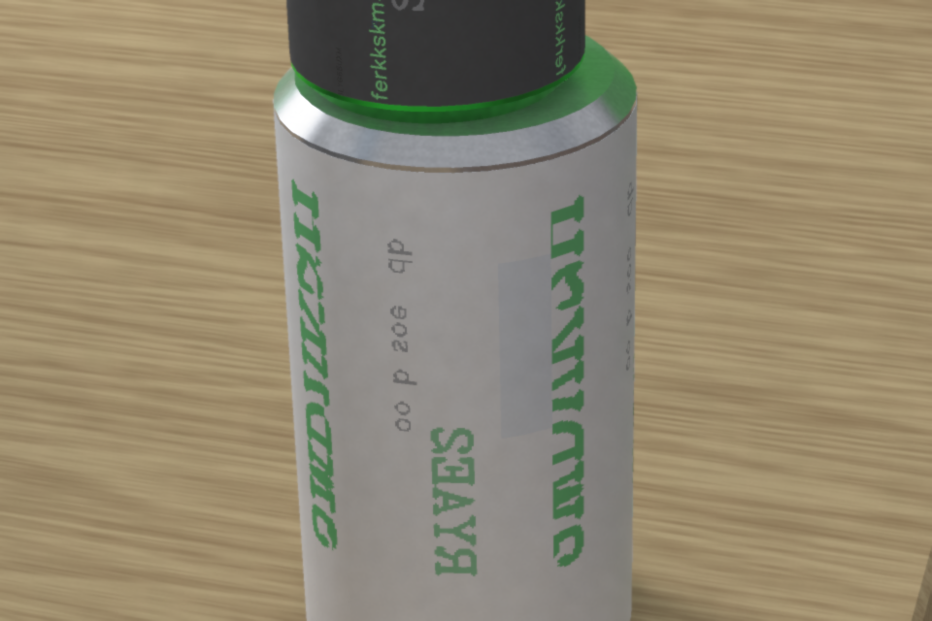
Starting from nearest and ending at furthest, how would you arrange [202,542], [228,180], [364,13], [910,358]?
[364,13] < [202,542] < [910,358] < [228,180]

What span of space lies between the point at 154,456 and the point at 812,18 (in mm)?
316

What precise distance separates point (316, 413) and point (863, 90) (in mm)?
327

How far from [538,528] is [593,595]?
24mm

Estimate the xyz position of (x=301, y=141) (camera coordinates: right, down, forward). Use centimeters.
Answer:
(-2.9, -3.0, 43.8)

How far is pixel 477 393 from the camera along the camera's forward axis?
446mm

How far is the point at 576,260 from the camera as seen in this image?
0.442 meters

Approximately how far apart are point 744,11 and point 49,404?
0.306 m

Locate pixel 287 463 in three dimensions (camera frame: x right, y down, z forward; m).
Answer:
(-0.040, 0.035, 0.566)

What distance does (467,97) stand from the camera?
0.425m

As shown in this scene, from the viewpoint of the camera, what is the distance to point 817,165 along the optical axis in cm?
69.9

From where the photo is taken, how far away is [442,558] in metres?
0.463

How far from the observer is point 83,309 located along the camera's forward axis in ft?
2.080

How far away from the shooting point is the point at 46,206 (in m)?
0.687

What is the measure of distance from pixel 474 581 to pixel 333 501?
0.100 feet

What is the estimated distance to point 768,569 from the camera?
52.5cm

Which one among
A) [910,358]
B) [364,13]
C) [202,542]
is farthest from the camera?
[910,358]

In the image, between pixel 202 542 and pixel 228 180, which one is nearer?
pixel 202 542

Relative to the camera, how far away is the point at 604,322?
454 mm

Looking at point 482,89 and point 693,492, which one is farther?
point 693,492

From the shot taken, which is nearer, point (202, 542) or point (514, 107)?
point (514, 107)

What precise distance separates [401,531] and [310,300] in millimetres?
47

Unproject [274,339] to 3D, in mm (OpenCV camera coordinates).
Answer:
(-47, 7, 618)
